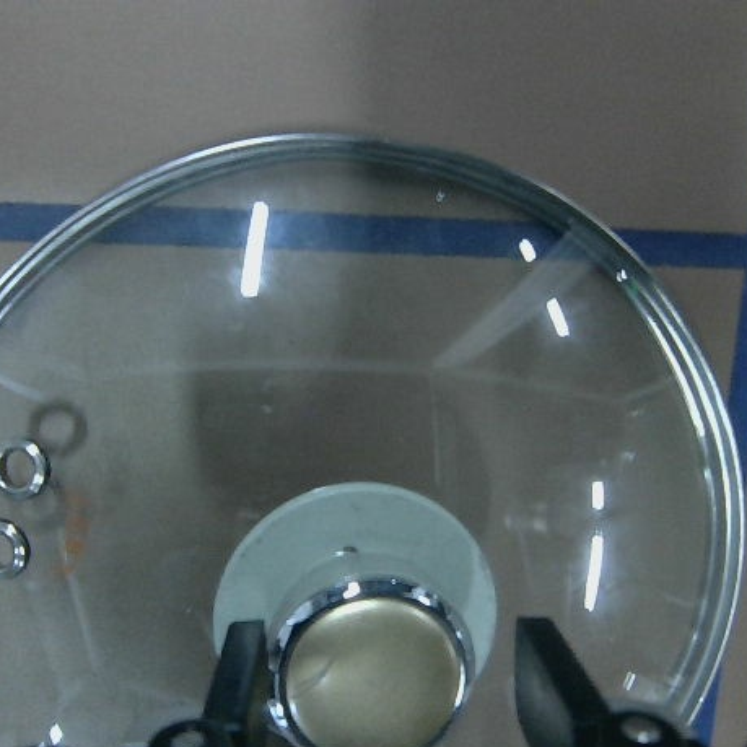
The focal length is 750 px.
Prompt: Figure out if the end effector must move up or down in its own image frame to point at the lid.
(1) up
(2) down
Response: (1) up

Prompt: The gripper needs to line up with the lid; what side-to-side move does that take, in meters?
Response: left by 0.001 m

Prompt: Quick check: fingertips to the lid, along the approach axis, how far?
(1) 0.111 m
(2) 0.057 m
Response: (2) 0.057 m

